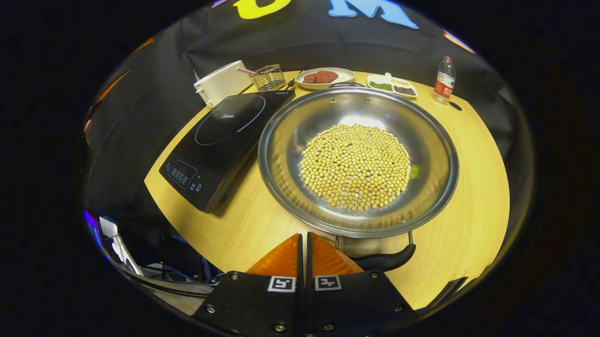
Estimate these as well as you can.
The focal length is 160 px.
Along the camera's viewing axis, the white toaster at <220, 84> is 43.1 cm out.
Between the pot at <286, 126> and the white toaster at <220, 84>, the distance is 43.8 cm.
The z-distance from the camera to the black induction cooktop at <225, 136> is 27.3 cm.
